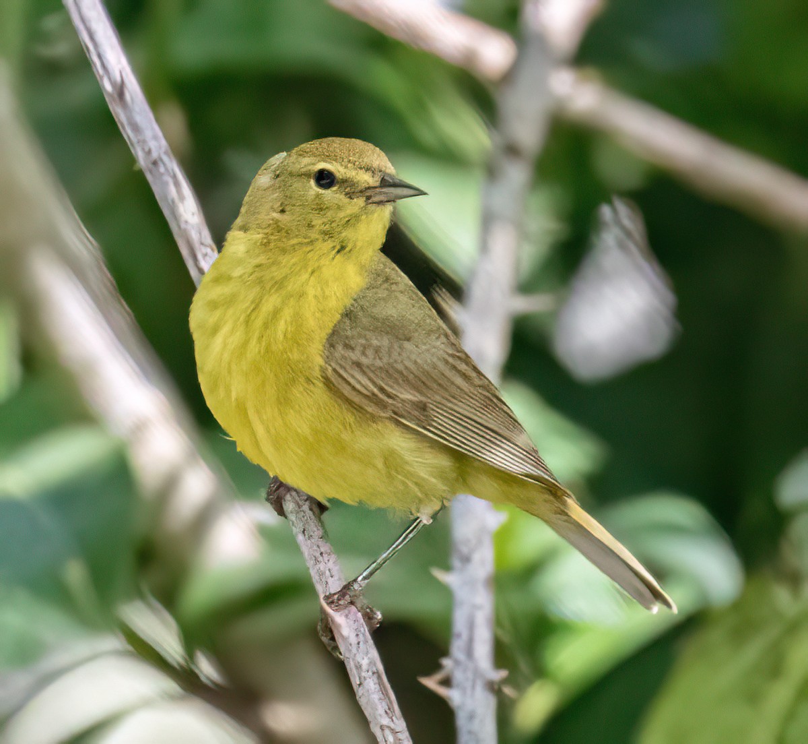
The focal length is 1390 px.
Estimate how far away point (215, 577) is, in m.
0.327
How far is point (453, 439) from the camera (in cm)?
27.1
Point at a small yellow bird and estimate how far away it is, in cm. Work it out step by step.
Position in the image: (362, 360)
Edges: (236, 222), (646, 606)
Size in the image = sqrt((646 - 236)**2 + (606 - 222)**2) = 562 px
Real size ~ 10.7 cm
Distance from the camera = focal length * real size / size in the image = 1390 * 10.7 / 562 = 26.5 cm
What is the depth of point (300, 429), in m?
0.260
